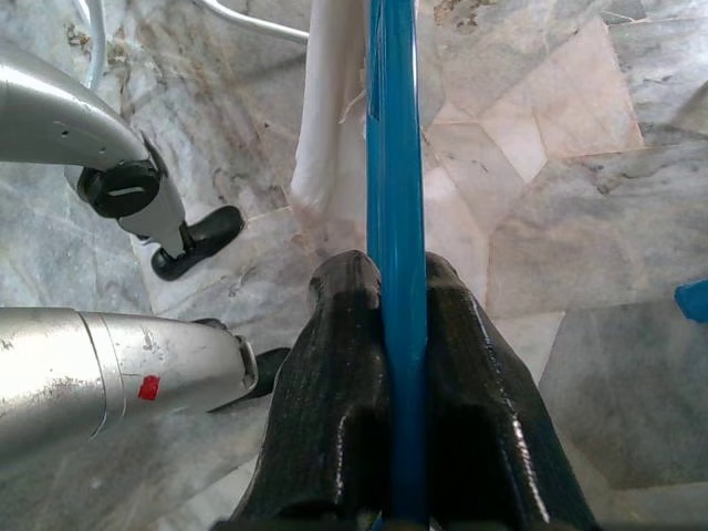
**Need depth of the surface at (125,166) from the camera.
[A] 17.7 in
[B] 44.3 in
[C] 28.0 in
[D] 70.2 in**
A

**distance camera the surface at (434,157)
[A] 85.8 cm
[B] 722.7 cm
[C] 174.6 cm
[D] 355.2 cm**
A

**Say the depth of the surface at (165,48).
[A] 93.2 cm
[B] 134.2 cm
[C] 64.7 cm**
A

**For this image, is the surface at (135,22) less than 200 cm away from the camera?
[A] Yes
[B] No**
A

